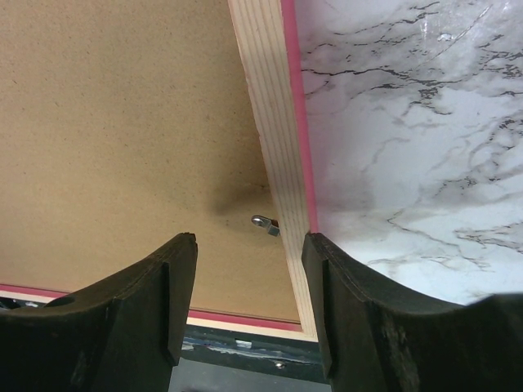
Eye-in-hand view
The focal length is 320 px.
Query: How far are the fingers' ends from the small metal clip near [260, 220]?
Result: 1.5 cm
